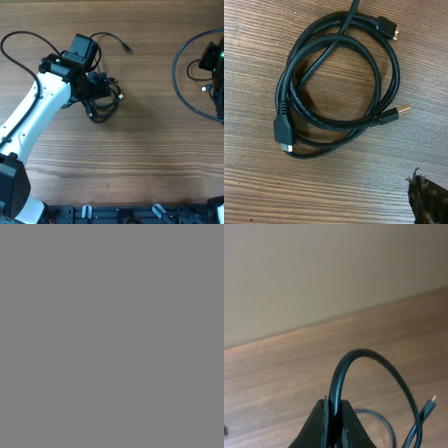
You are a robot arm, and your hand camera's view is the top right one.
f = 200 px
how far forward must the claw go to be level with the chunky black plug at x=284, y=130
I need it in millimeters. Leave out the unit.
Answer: 89
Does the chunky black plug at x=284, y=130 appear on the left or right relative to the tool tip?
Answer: left
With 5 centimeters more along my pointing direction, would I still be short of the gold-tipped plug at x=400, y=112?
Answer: Yes.
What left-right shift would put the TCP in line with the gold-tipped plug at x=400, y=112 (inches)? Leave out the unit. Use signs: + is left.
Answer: -3.2
